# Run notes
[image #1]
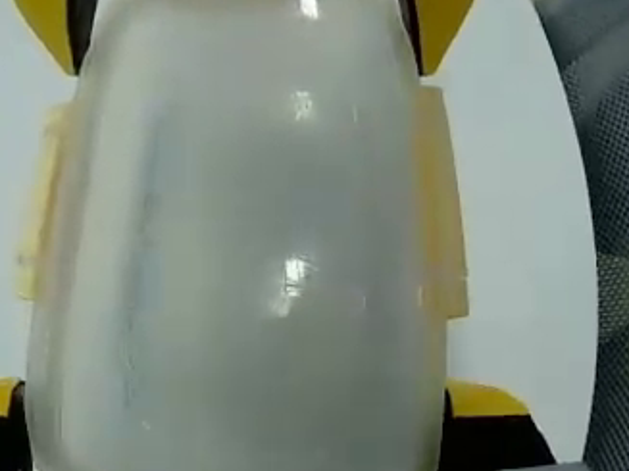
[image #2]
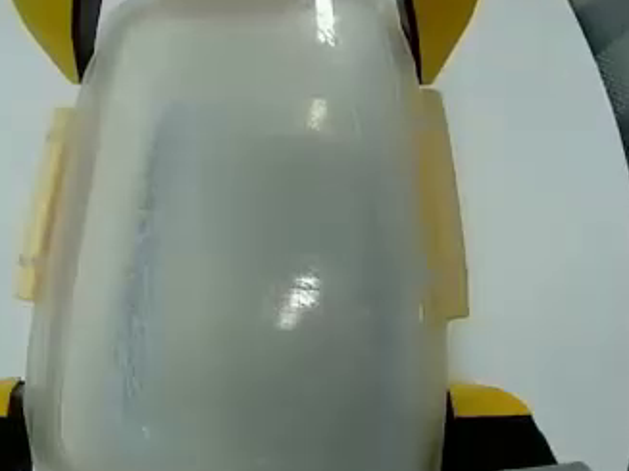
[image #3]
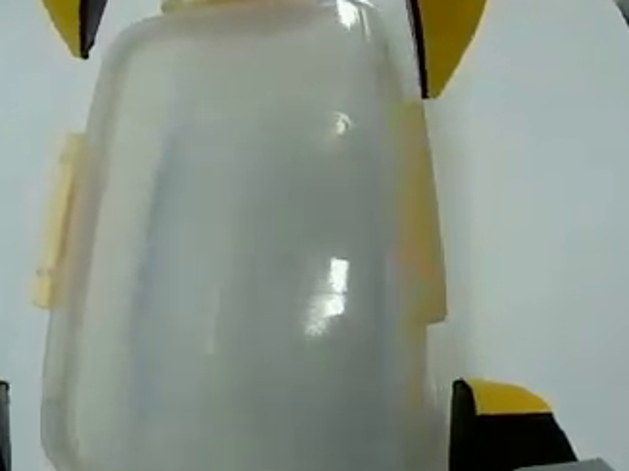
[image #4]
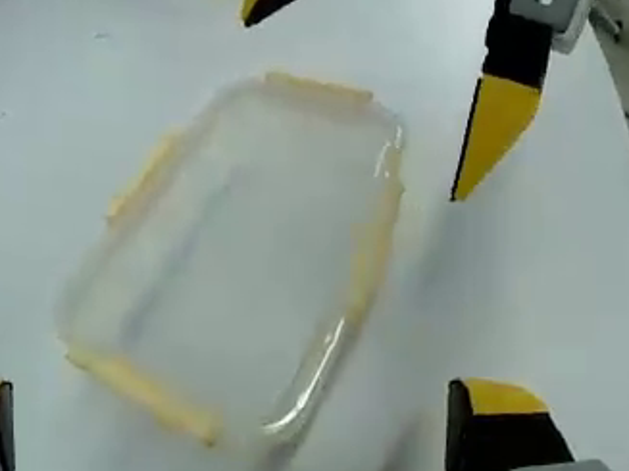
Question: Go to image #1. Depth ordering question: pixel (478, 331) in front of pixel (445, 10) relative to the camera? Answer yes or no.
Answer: no

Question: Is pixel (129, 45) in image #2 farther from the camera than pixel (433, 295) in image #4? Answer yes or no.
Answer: no

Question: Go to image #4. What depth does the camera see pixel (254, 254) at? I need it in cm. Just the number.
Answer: 23.6

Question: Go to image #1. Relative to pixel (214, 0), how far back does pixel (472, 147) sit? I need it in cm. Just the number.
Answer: 4.7

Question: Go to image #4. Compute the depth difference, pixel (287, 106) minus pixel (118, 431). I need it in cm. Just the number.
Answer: 13.7

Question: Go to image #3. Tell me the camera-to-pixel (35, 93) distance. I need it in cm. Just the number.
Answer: 22.5

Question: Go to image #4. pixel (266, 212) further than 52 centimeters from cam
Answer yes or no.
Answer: no

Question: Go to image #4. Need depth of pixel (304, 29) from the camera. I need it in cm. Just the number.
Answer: 38.7

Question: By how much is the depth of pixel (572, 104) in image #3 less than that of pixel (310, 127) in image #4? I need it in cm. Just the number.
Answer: 10.7

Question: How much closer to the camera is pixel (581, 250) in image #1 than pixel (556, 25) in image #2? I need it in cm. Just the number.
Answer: 4.0

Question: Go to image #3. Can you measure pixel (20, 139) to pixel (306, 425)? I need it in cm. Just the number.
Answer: 24.5

